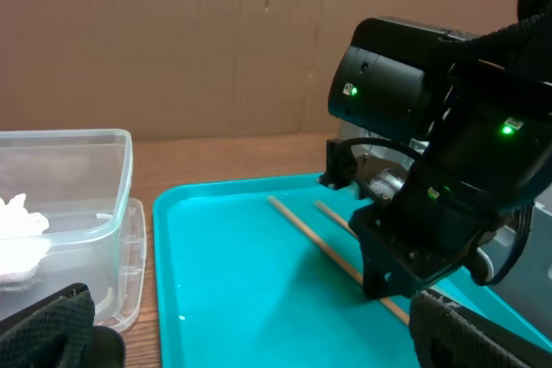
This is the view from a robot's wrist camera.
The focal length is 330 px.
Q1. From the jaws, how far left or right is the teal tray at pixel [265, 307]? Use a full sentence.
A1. The off-center distance of the teal tray from the gripper centerline is 0.011 m right.

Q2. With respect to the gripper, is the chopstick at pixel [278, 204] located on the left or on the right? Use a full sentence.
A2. In this image, the chopstick at pixel [278, 204] sits on the gripper's right.

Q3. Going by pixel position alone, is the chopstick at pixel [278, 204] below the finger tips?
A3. No.

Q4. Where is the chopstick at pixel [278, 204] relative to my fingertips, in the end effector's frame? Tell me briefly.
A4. Shift 0.033 m right, 0.144 m down and 0.311 m forward.

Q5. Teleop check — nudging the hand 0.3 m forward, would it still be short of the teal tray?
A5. no

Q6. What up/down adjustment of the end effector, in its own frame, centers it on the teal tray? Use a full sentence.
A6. Viewed through the wrist-mounted camera, the teal tray is displaced vertically from the gripper's boresight by 0.157 m down.

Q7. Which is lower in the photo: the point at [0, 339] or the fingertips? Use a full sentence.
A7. In the photo, the point at [0, 339] appears lower than the fingertips.

